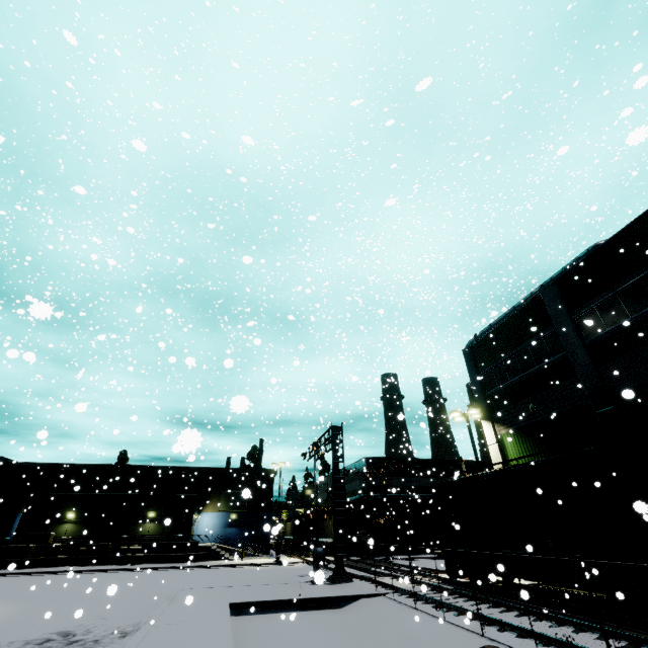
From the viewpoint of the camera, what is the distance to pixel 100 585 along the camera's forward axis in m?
21.4

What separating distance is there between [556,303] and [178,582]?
1194 inches

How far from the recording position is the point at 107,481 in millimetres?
43750

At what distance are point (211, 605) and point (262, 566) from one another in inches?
835

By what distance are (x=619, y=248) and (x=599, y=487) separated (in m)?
11.9

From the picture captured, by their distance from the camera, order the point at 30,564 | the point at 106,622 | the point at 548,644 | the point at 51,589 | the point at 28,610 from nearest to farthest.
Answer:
1. the point at 548,644
2. the point at 106,622
3. the point at 28,610
4. the point at 51,589
5. the point at 30,564

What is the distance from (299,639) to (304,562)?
25.4 meters

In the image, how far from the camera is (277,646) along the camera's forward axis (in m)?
10.2

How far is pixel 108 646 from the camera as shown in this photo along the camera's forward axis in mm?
9789

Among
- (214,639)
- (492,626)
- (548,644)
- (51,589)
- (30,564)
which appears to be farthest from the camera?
(30,564)

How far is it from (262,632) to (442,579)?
476 inches

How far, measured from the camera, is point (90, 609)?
14.8m

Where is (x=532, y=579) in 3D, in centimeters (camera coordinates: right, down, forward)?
(848, 1042, 1321)

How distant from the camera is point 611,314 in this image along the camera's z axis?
1631cm

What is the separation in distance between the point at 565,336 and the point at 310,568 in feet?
89.9

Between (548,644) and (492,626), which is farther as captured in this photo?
(492,626)

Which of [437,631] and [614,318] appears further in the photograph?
[614,318]

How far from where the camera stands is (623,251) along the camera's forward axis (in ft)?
51.5

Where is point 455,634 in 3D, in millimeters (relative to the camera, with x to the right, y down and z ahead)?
(4034, 9548, 9969)

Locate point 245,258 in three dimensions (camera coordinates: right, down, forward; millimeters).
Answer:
(-1222, -1017, 5047)

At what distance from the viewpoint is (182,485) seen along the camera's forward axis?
45.7 m

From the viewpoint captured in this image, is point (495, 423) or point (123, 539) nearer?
point (495, 423)

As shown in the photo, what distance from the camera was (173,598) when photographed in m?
15.2
